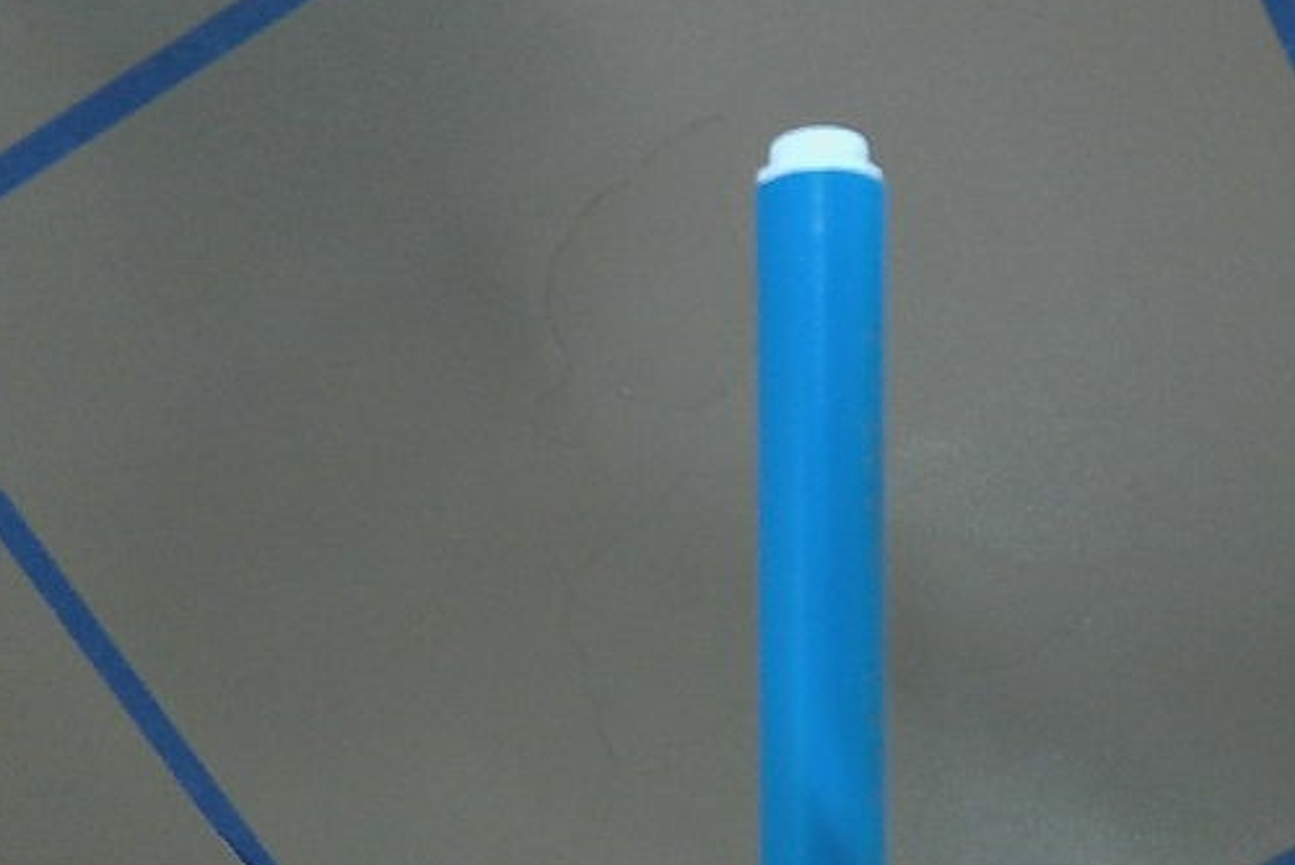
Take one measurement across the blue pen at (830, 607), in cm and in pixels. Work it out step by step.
Actual size: about 1.2 cm
Edge pixels: (761, 607), (881, 607)
Size in pixels = 881 - 761 = 120 px
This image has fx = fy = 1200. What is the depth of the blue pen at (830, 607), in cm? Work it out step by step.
Depth = focal length * actual size / size in pixels = 1200 * 1.2 / 120 = 12.0 cm
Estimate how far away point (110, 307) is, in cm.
34.5
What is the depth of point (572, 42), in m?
0.332
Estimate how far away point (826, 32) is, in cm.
33.4
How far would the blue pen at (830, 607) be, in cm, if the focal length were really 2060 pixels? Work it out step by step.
Depth = focal length * actual size / size in pixels = 2060 * 1.2 / 120 = 20.6 cm
